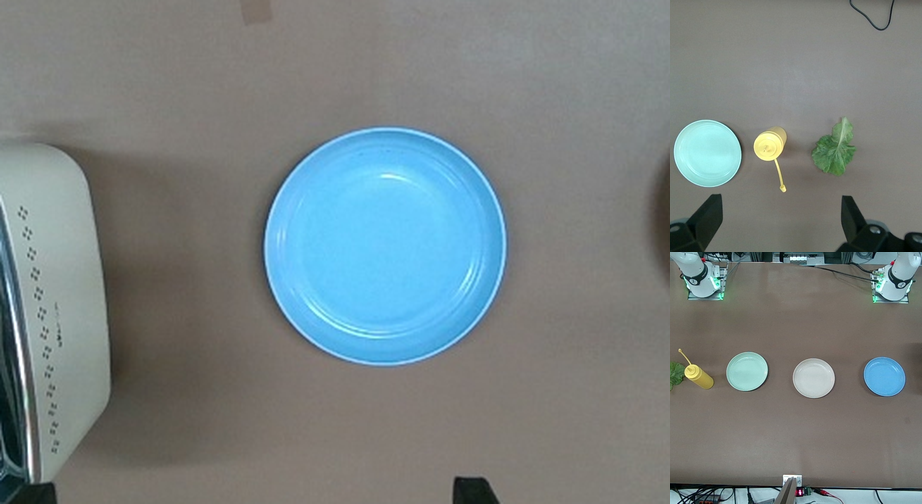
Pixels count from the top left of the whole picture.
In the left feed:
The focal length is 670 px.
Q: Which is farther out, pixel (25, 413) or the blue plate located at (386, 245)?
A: the blue plate located at (386, 245)
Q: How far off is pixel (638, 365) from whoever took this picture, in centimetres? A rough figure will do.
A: around 61 centimetres
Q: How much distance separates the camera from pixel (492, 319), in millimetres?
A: around 593 millimetres
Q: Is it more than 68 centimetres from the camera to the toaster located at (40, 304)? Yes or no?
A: no
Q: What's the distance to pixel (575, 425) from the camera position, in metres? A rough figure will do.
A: around 0.61 metres
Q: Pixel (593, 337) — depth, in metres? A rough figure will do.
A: around 0.60 metres
